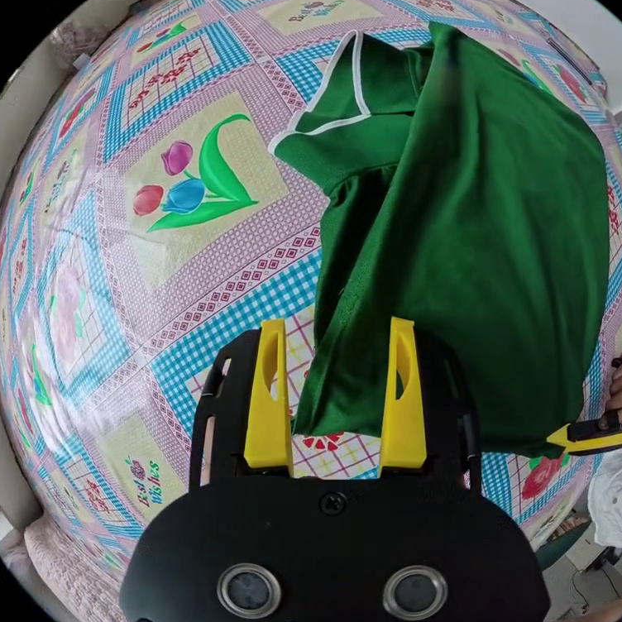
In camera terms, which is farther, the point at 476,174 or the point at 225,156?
the point at 225,156

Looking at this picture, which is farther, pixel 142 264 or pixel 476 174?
pixel 142 264

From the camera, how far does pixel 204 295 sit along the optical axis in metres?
0.261

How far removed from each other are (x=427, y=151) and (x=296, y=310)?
22.4cm

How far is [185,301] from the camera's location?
26.4 centimetres

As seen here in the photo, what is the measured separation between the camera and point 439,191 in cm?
20.5

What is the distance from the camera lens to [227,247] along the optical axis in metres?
0.256

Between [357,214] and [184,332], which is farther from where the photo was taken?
[184,332]

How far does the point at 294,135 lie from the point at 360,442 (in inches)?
14.52

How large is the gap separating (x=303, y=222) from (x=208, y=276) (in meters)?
0.126

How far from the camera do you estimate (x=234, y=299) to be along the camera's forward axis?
25.9cm

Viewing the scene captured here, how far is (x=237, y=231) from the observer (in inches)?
10.01

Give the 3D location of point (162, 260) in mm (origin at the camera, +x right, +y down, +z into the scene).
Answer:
(-192, -67, 265)

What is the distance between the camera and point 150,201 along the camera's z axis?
265 mm

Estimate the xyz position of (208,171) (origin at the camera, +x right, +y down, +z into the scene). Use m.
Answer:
(-0.137, -0.179, 0.257)

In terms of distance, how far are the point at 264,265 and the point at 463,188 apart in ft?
0.788

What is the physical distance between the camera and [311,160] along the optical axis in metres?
0.218

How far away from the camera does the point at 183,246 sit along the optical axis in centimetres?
26.1

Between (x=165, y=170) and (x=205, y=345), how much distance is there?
0.830ft

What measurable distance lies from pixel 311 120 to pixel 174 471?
53.1 centimetres

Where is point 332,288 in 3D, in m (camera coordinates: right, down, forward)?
(0.020, -0.022, 0.222)
